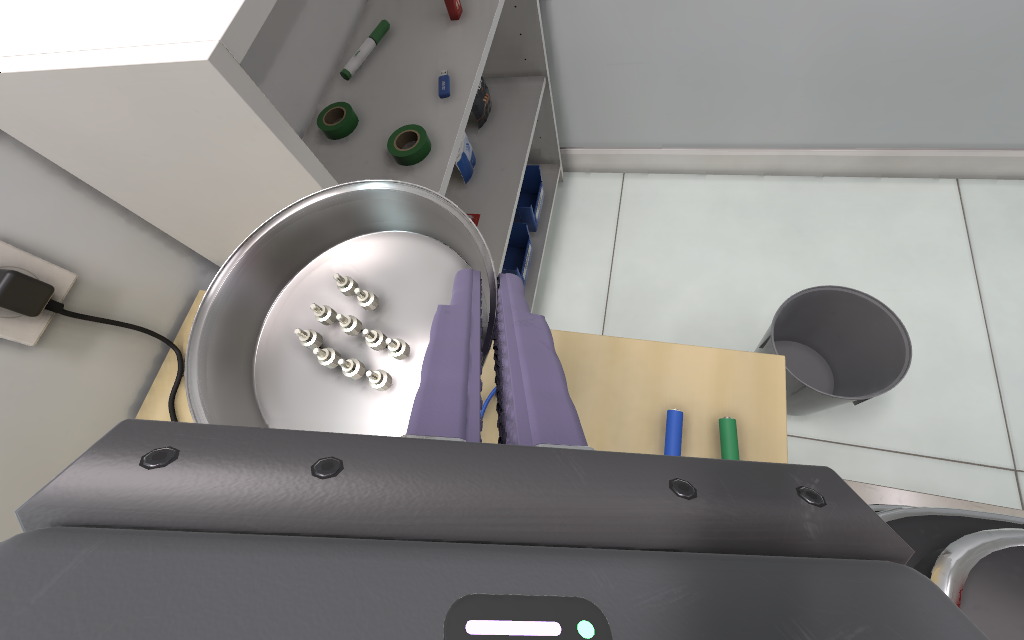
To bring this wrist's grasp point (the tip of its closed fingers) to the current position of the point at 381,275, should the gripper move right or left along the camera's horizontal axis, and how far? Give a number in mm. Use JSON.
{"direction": "left", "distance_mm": 59}

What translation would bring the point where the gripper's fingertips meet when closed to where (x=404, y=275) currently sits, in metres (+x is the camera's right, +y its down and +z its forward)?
(-0.046, -0.012, 0.028)

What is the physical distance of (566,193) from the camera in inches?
58.14

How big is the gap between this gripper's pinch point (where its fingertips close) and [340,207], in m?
0.098

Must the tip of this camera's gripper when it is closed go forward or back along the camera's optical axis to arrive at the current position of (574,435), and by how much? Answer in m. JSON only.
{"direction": "back", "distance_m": 0.106}

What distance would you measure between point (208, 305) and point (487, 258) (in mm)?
141

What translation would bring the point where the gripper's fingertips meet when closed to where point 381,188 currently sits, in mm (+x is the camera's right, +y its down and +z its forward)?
(-55, -56, 18)

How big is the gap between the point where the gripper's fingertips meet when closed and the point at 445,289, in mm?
30

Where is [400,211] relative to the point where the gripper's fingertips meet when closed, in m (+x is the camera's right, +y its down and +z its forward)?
(-0.048, -0.046, 0.028)

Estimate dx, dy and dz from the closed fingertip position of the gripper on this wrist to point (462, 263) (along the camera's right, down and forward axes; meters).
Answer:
(-0.014, -0.018, 0.024)

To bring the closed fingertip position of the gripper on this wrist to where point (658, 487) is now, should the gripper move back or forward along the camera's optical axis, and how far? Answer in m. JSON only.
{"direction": "back", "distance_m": 0.133}

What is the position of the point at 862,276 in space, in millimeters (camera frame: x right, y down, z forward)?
(933, -116, 1173)

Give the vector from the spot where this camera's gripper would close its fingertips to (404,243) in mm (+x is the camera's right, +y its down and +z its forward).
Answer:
(-48, -31, 36)

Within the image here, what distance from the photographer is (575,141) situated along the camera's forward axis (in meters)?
1.395

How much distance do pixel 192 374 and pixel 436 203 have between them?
13.8cm

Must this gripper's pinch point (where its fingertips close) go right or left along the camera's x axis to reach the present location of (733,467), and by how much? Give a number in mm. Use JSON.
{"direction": "right", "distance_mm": 53}

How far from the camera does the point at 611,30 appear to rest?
1.051 meters

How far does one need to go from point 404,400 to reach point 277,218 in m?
0.118

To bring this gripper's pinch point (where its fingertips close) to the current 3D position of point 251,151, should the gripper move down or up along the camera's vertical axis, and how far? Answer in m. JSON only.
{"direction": "up", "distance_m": 0.125}

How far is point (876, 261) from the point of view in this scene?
1.181 metres
